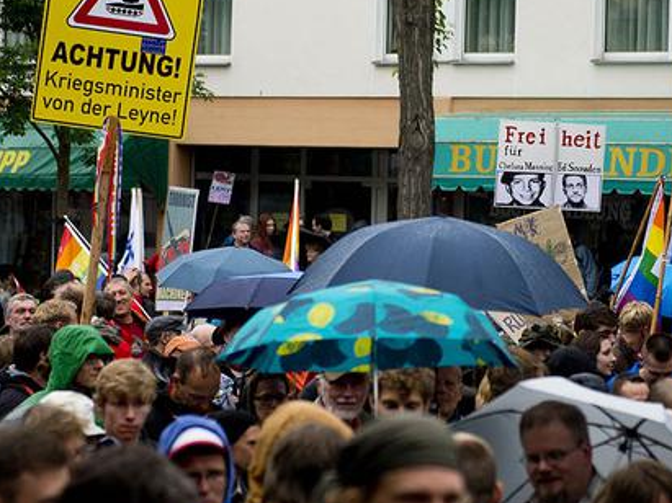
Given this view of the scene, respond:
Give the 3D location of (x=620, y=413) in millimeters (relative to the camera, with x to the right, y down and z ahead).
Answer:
(960, 550, 6939)

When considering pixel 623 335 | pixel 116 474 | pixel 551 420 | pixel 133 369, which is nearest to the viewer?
pixel 116 474

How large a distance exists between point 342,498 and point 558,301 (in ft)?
20.3

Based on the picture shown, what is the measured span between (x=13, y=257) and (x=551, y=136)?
16.8m

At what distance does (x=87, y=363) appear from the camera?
9211mm

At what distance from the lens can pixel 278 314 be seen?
8.21m

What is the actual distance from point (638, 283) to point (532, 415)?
9228 millimetres

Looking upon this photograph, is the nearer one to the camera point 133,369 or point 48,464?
point 48,464

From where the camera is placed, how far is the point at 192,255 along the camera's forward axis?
16.4m

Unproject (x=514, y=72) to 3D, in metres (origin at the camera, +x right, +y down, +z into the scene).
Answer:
(2.48, -2.49, 28.57)

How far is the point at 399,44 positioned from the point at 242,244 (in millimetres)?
2593

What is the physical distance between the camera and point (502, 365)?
880cm

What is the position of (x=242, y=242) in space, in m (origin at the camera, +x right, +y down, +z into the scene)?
(-0.94, -0.09, 20.97)

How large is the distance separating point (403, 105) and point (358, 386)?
12597 mm

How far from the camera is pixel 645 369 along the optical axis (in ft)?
34.0

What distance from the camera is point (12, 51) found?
2840 centimetres

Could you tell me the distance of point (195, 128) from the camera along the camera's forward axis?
3127cm

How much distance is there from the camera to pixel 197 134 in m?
31.2

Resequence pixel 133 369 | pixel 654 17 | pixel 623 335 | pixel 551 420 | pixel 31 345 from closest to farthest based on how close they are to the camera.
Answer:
pixel 551 420, pixel 133 369, pixel 31 345, pixel 623 335, pixel 654 17

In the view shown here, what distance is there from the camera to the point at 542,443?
20.4 feet

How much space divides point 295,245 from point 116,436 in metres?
11.2

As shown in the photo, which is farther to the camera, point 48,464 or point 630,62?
point 630,62

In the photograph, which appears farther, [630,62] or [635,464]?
[630,62]
